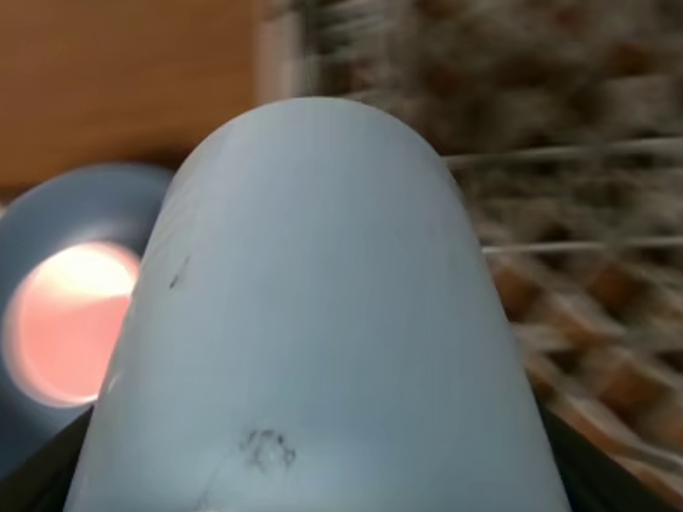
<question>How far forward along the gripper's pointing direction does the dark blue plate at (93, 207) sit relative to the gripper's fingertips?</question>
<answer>roughly 26.1 centimeters</answer>
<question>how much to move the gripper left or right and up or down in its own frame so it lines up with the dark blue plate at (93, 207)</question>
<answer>13.2 centimeters to the left, 5.7 centimeters down</answer>
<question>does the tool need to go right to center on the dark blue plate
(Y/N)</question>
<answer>N</answer>
